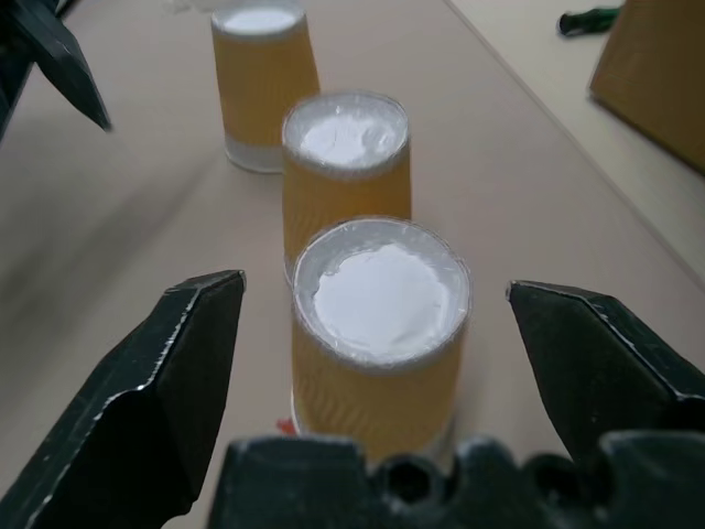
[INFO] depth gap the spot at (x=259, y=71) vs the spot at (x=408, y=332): 11.6 centimeters
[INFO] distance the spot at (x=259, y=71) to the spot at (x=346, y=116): 8.1 centimeters
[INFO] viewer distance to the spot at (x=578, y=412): 7.6 centimeters
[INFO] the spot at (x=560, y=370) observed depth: 8.3 centimeters
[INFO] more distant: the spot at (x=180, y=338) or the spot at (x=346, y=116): the spot at (x=346, y=116)
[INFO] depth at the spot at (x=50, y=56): 16.9 centimeters
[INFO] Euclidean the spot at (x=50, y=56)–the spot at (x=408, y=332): 17.4 centimeters
